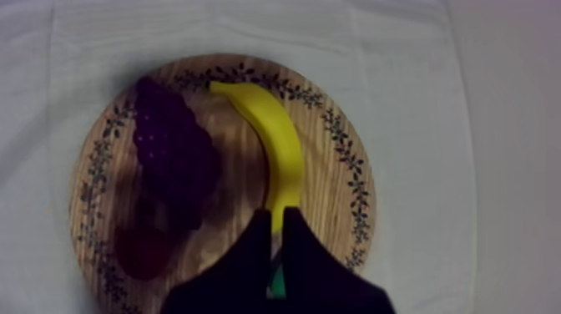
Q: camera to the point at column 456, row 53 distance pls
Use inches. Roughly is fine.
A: Roughly 17 in.
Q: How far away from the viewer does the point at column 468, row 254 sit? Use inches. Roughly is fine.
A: Roughly 17 in.
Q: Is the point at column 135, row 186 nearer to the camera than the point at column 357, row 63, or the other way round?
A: The point at column 135, row 186.
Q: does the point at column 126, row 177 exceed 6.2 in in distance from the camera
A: Yes.
